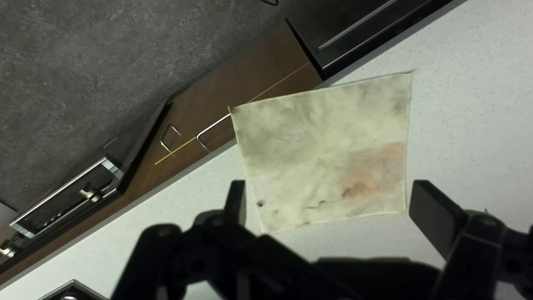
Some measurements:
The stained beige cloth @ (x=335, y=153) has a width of 0.289 m.
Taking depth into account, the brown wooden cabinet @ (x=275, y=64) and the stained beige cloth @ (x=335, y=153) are 0.369 m apart.
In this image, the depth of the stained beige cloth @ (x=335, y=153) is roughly 0.545 m.
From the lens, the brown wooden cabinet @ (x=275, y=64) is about 0.812 m away.
